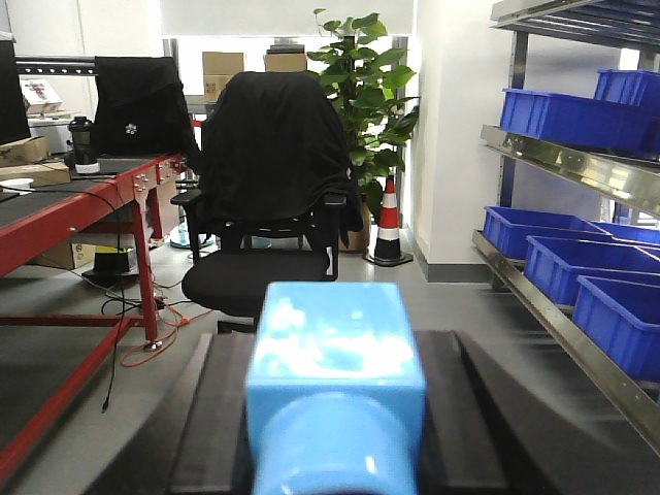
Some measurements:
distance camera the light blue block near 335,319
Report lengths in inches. Approximately 3.7 inches.
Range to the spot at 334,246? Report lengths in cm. Maybe 193.9 centimeters.
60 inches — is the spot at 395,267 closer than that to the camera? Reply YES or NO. NO
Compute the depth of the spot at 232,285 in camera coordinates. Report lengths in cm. The depth is 175.7 centimeters.
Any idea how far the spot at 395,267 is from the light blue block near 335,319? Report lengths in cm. About 296.8 centimeters.
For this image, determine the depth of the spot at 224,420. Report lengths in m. The depth is 0.083 meters.
